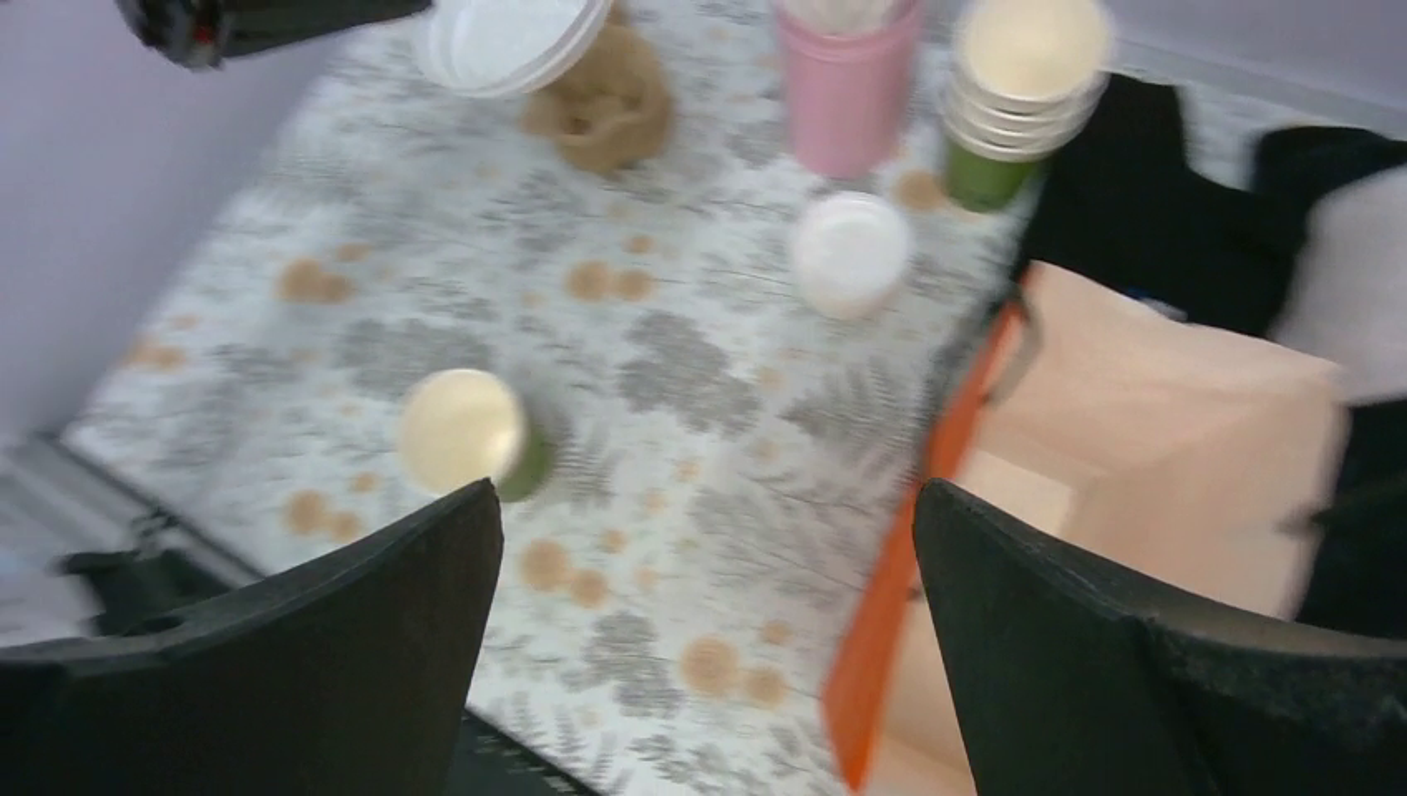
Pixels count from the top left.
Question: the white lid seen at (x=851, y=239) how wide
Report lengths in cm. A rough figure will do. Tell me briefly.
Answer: Around 9 cm, I'd say.

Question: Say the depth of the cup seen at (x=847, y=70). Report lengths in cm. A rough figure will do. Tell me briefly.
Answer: 49 cm, roughly.

